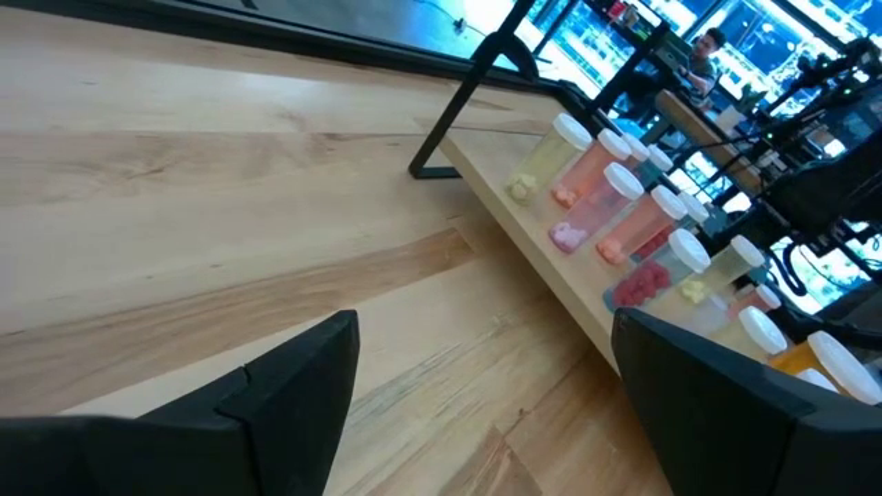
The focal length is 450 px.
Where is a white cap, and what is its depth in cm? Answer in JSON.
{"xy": [764, 331], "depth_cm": 23.3}
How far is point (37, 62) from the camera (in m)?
0.219
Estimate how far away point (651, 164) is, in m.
0.361
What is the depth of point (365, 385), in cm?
20.6
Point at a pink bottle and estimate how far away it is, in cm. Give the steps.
Pixel: (604, 200)
Opposite edges: (558, 246), (631, 173)
Span in the image = √((631 - 558)² + (246 - 173)²) = 103 px
Real span ≈ 6.4 cm
Depth = focal length · real span / span in the image = 450 · 6.4 / 103 = 28.0 cm
